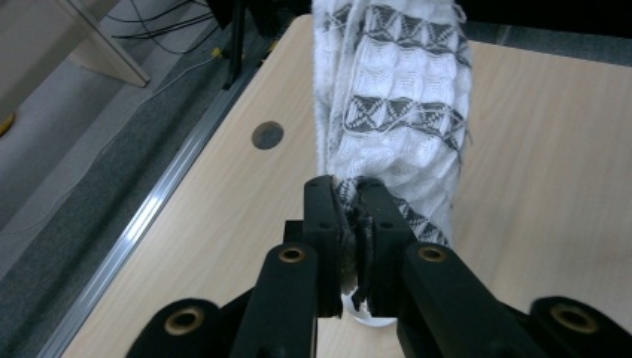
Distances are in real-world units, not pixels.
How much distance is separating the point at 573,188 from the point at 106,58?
1.783 metres

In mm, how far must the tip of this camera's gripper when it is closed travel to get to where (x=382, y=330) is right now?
271

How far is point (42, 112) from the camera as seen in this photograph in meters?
1.653

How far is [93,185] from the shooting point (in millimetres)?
1365

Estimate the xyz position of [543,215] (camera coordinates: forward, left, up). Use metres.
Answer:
(0.348, -0.246, -0.039)

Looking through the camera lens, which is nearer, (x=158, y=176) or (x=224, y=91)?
(x=158, y=176)

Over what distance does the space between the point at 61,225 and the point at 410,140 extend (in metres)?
1.618

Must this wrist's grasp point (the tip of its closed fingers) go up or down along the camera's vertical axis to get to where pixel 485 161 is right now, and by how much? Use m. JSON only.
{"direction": "up", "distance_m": 0.028}

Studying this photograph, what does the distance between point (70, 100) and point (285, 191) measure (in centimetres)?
177.7

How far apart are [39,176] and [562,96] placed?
1.882m

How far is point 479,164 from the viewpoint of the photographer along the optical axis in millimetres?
387

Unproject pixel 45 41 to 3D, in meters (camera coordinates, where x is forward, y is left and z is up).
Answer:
(1.196, 1.007, 0.514)

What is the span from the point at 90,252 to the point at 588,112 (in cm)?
149.1

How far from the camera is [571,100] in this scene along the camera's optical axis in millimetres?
397

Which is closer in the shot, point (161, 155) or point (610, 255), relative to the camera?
point (610, 255)

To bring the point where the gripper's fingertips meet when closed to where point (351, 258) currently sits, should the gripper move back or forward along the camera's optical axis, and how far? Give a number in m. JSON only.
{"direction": "back", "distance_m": 0.025}

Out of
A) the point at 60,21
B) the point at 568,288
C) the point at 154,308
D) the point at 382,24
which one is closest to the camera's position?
the point at 382,24

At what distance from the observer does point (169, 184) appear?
1.281 m

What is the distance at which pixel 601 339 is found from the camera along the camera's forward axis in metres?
0.050

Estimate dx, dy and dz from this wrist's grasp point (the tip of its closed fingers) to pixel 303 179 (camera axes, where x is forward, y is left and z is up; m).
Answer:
(0.317, 0.026, 0.007)

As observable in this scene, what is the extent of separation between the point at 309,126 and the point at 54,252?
4.347 feet

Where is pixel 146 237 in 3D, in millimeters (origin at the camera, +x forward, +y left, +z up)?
(440, 231, -80)

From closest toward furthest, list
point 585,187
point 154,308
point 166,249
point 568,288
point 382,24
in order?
point 382,24 → point 568,288 → point 585,187 → point 154,308 → point 166,249

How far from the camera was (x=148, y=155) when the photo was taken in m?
1.378

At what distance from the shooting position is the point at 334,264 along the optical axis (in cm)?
7.5

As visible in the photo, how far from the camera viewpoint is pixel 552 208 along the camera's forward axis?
0.349 meters

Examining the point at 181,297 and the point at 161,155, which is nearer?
the point at 181,297
